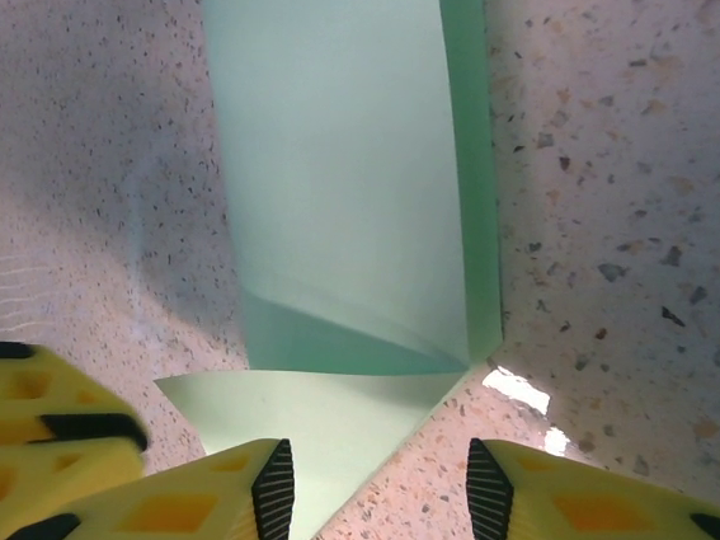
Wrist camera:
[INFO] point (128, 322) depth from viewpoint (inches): 9.7
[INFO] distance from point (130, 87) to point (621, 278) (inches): 7.8
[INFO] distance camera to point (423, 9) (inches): 3.9
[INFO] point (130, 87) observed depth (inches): 8.1
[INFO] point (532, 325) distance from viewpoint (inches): 3.9
